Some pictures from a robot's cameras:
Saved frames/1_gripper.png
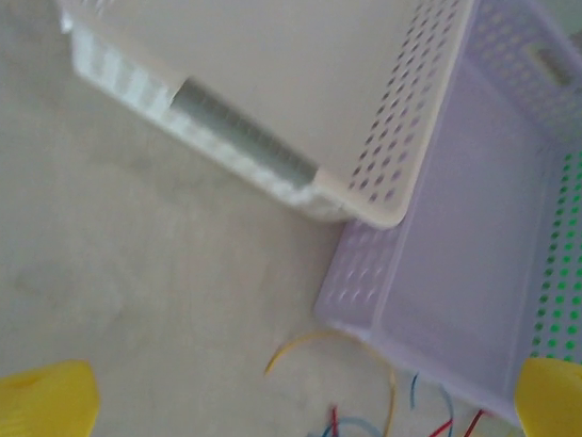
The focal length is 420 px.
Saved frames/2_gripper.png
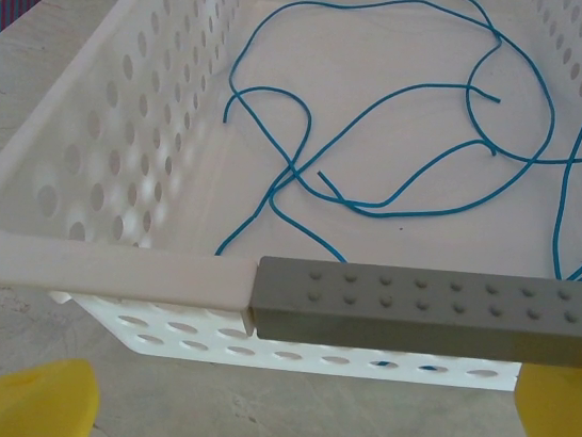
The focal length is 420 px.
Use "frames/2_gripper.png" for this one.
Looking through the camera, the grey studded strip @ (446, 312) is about 7 cm away.
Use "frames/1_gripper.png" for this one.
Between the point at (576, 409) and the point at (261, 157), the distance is 17 cm.
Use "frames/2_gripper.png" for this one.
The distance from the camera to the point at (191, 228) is 18 cm.
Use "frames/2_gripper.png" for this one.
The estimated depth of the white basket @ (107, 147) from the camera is 14 cm.
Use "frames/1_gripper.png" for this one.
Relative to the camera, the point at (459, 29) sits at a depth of 30 cm.
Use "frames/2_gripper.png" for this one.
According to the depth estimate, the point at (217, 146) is 21 cm from the camera.
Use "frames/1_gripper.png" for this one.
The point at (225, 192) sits 28 cm from the camera.
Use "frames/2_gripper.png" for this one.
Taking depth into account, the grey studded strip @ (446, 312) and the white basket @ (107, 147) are 11 cm apart.
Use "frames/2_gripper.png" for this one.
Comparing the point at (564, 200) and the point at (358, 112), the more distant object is the point at (358, 112).
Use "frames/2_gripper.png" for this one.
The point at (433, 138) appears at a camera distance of 21 cm.
